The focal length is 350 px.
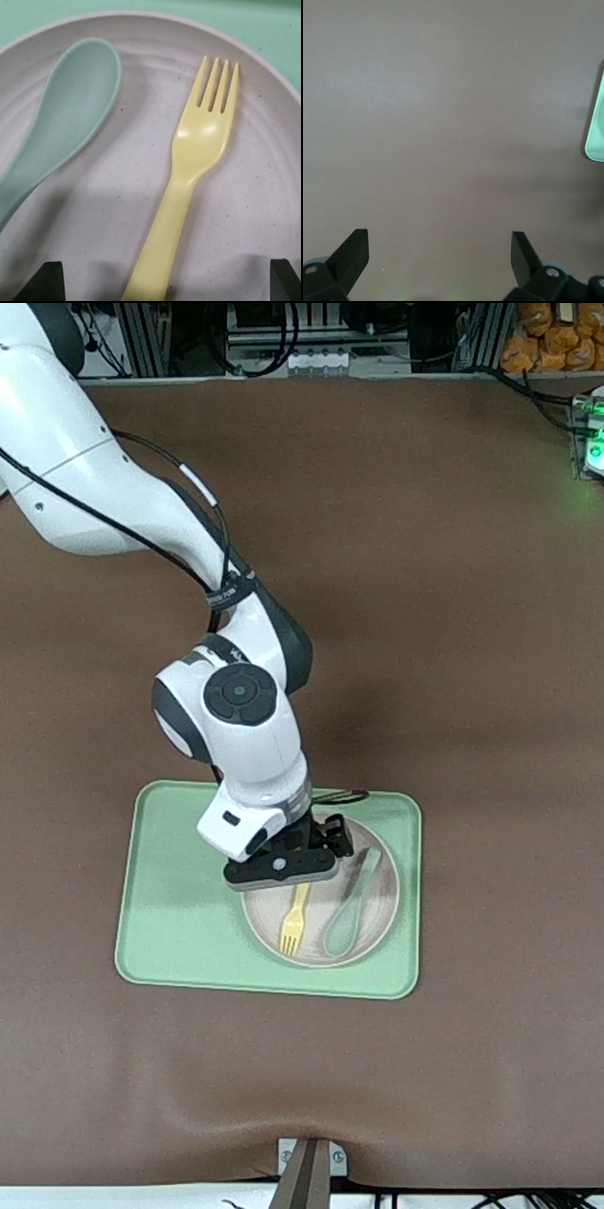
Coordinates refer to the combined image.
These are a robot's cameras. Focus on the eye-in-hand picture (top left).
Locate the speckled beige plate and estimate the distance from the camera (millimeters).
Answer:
(279,219), 152 millimeters

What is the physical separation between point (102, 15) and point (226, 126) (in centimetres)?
7.4

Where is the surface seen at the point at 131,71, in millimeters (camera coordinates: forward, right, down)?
(177, -9, -40)

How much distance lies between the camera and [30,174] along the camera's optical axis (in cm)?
16.6

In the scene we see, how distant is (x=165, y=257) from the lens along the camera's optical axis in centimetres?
15.5

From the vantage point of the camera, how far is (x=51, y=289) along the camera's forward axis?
0.468 feet

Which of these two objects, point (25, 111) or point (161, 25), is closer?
point (161, 25)

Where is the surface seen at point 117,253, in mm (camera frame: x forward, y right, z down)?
(170, -15, 49)

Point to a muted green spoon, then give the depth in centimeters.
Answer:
(35, 174), 16.5 centimeters

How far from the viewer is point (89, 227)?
17.5 centimetres

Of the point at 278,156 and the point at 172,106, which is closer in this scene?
the point at 278,156

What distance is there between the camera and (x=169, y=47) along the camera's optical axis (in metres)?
0.168

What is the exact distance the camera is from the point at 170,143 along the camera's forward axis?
0.173 m

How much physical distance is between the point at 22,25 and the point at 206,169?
0.134 m

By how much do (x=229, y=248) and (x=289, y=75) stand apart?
0.295ft

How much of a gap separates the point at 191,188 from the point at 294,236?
0.050 m

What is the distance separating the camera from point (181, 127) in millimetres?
163

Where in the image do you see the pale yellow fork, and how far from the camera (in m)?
(184, 182), 0.159 m

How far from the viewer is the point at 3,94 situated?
0.586ft
